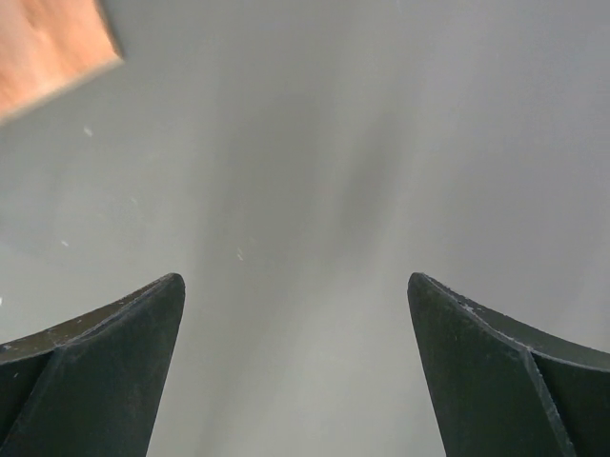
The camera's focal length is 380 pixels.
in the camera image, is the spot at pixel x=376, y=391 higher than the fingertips No.
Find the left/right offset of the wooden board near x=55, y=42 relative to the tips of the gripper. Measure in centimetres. Probably 21.7 centimetres left.
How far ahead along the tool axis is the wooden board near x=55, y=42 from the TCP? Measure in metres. The wooden board near x=55, y=42: 0.260 metres.
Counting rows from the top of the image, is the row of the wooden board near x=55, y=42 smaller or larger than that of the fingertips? The row number is smaller for the wooden board near x=55, y=42.
